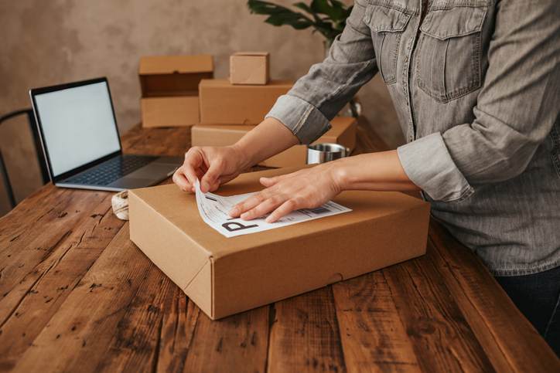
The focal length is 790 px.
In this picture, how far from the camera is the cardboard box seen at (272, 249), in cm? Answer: 111.6 centimetres.
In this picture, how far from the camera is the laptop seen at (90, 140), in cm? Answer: 166.3 centimetres.
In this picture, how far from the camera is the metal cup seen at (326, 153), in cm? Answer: 158.3 centimetres.
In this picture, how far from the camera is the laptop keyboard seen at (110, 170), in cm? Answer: 164.9 centimetres.
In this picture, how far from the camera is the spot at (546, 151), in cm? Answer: 126.2 centimetres.
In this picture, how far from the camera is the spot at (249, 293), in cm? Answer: 111.5 centimetres.
